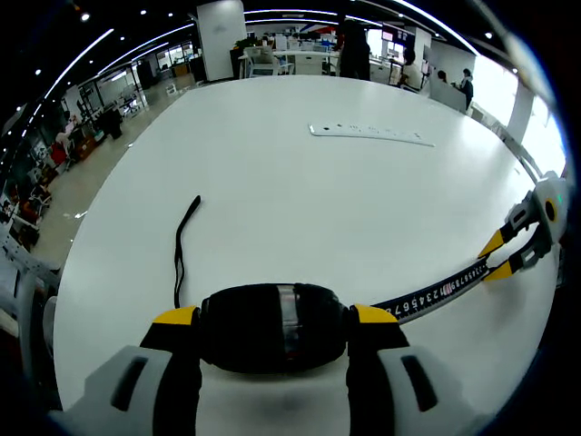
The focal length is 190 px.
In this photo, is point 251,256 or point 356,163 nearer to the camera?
point 251,256

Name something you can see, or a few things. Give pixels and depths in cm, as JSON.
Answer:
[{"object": "rounded black tape measure case", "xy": [272, 350], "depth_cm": 6.5}]

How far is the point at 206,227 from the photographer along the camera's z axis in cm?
19.8

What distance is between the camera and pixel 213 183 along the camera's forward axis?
23.9 centimetres

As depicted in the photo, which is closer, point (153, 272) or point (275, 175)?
point (153, 272)

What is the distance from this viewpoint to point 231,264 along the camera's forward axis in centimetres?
17.2

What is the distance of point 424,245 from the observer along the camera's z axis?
0.17m

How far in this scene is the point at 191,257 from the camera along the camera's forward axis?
0.18m

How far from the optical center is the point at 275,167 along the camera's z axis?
9.94 inches

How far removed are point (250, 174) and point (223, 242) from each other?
0.10 m

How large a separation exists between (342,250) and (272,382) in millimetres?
136

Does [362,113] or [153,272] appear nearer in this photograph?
[153,272]

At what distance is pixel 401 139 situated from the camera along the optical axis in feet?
1.02

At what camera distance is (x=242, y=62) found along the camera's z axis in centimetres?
210.9

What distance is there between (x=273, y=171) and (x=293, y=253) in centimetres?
12.2

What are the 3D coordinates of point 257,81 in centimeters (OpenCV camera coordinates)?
(-9.4, -54.8, 60.9)

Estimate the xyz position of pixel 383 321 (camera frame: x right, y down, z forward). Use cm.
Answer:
(5.0, 4.9, 7.4)

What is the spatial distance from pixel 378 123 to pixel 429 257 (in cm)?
32.4
